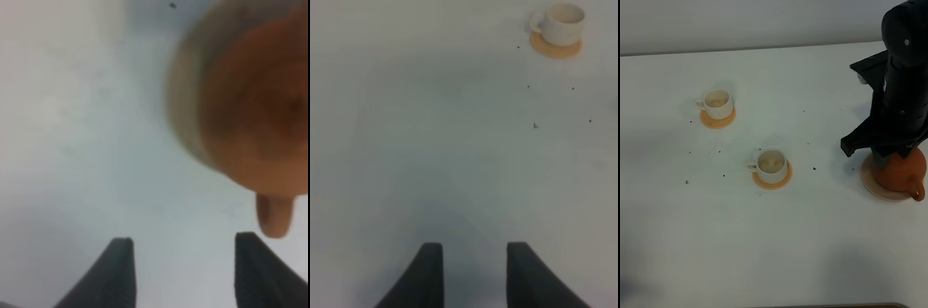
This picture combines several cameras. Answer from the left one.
Is point [158, 163] further away from the camera than point [146, 24]? True or false? True
Is point [17, 29] further away from the camera than point [56, 187]? True or false? False
Is point [162, 264] further away from the camera than point [91, 118]? True or false? True
Depth of point [140, 205] from the viewer? About 10.0 inches
Taking depth into account, what's the distance between point [146, 24] and point [91, 118]? About 2.4 inches
In three-dimensional space, how far apart are point [140, 205] and point [158, 163]? About 1.3 inches
